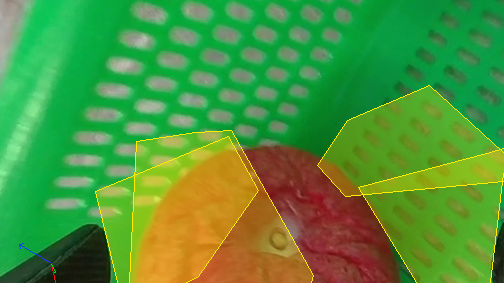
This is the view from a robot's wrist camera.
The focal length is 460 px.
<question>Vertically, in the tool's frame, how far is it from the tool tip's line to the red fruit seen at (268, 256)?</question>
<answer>Down: 1.1cm.</answer>
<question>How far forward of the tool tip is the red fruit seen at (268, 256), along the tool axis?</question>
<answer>0.8cm.</answer>
